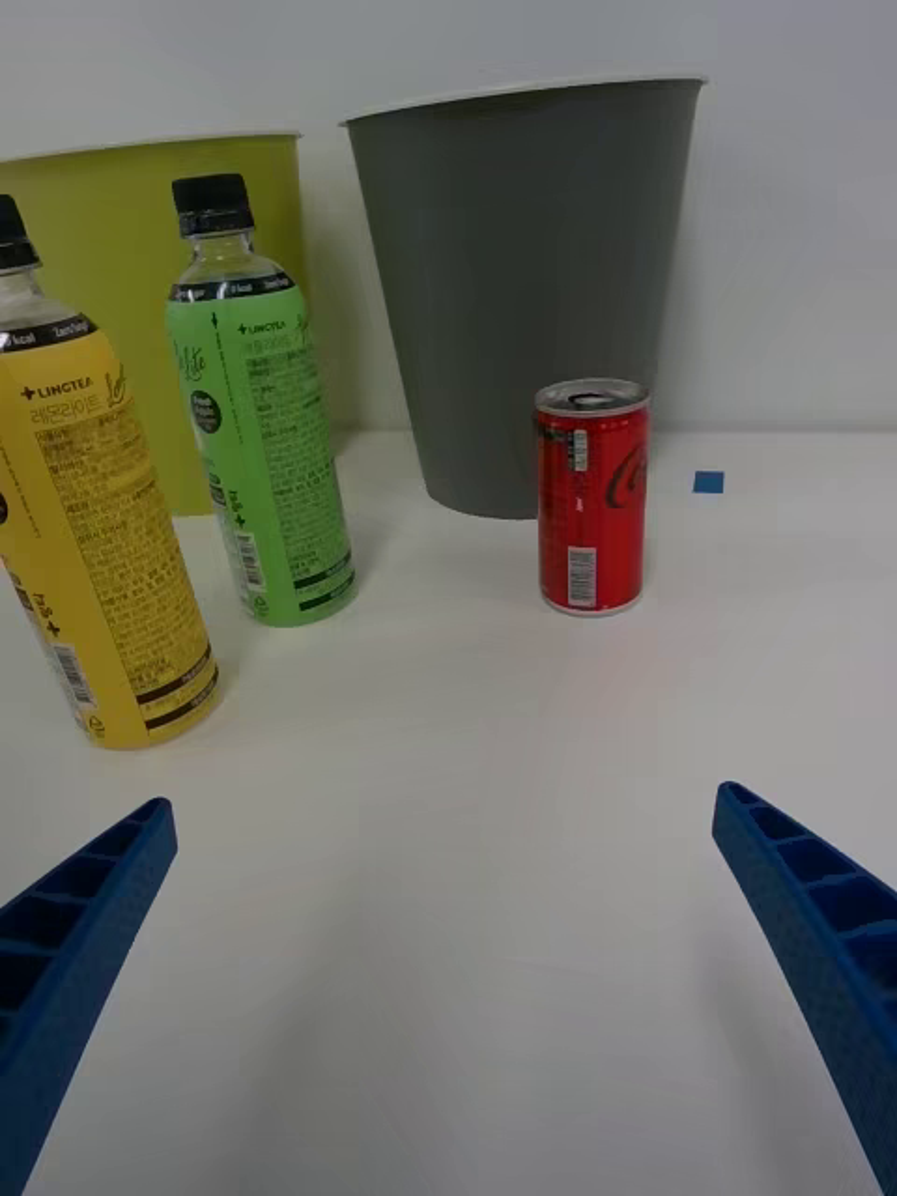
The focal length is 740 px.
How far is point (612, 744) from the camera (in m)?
0.286
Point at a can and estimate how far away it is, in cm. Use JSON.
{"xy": [591, 498], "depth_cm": 32.8}
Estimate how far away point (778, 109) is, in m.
0.458
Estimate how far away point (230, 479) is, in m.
0.341
